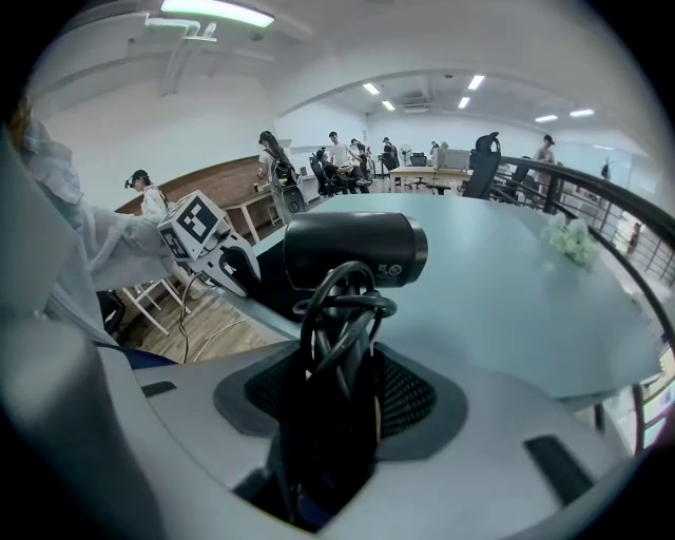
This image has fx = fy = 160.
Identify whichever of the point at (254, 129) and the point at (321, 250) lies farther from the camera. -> the point at (254, 129)
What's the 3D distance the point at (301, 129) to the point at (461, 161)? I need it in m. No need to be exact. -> 3.3 m
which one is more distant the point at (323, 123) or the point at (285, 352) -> the point at (323, 123)
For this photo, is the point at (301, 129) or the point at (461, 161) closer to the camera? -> the point at (461, 161)
